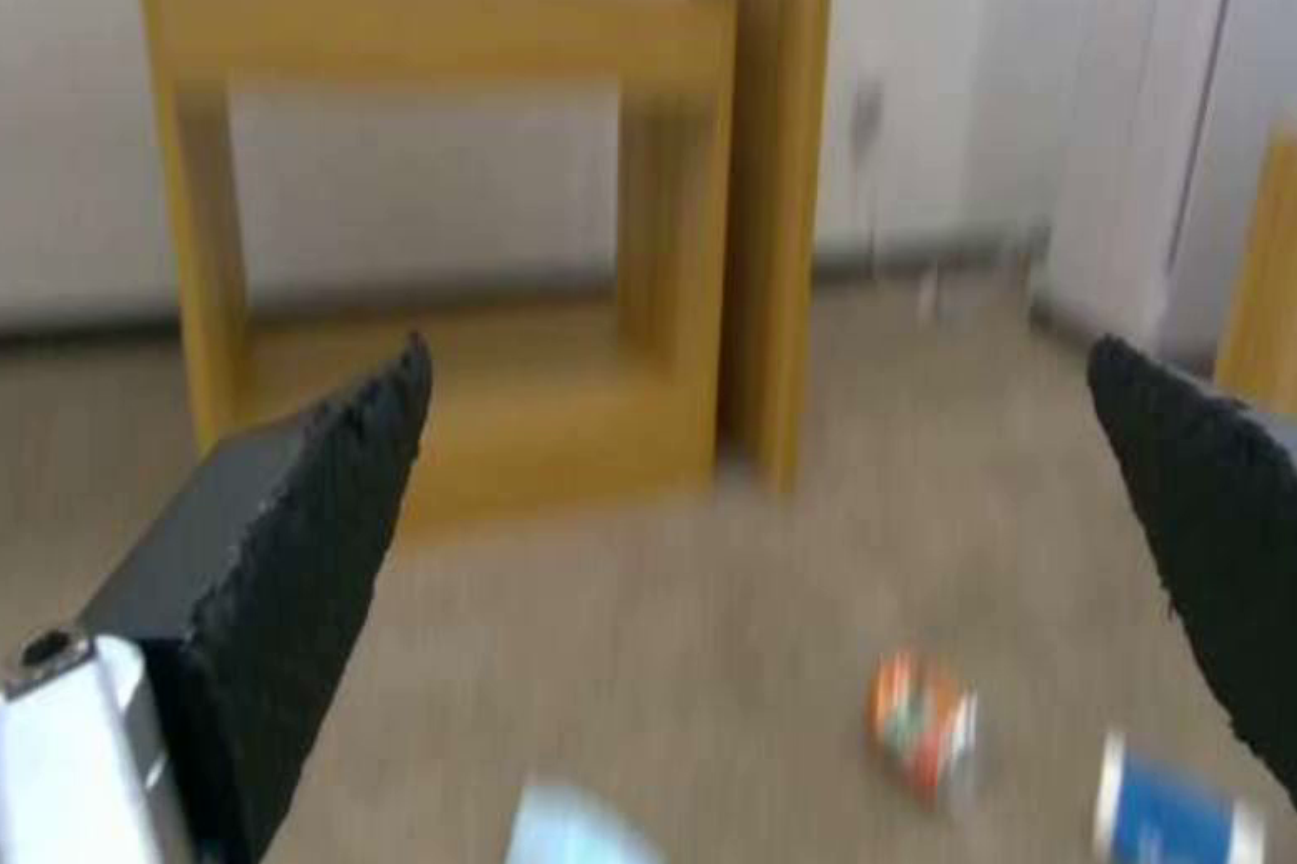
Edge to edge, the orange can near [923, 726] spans 3.6 in.
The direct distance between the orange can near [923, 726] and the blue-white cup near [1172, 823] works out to 7.7 in.
